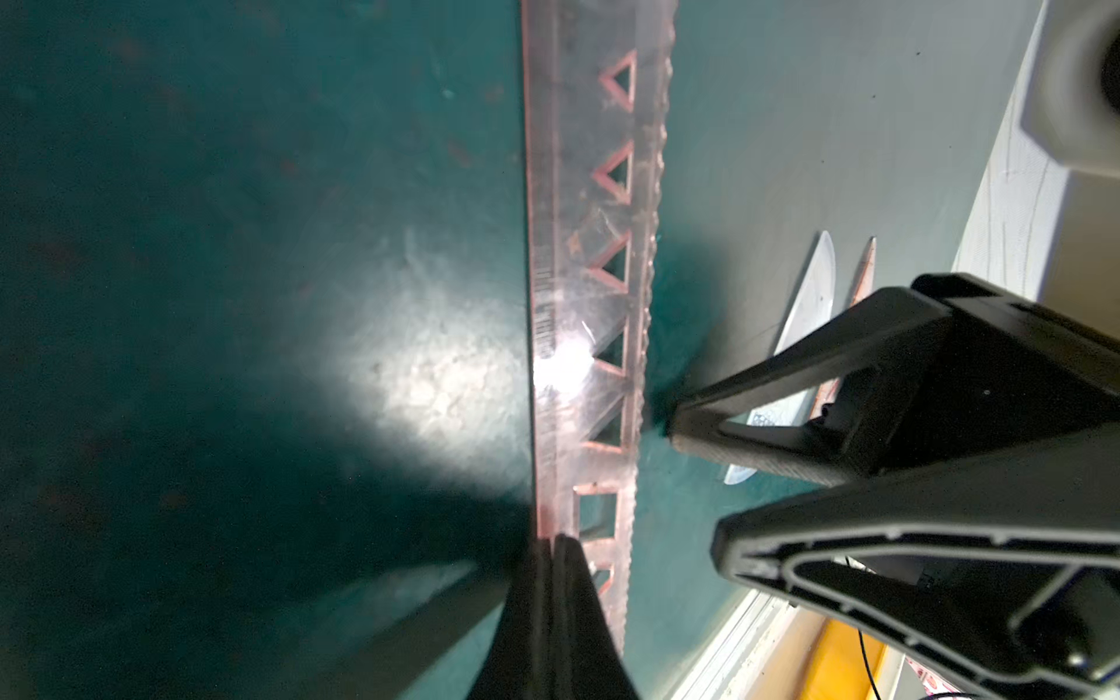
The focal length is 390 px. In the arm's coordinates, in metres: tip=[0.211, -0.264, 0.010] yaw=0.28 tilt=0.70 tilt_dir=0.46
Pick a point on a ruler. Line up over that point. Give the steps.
Ruler: pixel (592, 56)
Where the gripper would land: (547, 554)
Error right in the image ≈ 0.007 m
Error up in the image ≈ 0.099 m
Image right, in the arm's axes = (cos(yaw), sin(yaw)) = (cos(0.28), sin(0.28)) = (0.961, 0.276)
Image up, in the arm's axes = (-sin(yaw), cos(yaw)) = (-0.276, 0.961)
Move = error right × image right + error up × image up = 0.007 × (0.961, 0.276) + 0.099 × (-0.276, 0.961) = (-0.021, 0.097) m
Target = tip + move = (0.211, -0.264) + (-0.021, 0.097) = (0.190, -0.167) m
Length of the move = √((-0.021)² + 0.097²) = 0.099 m
Lined up to begin with (within 0.02 m)? 0.099 ≥ 0.02, so no
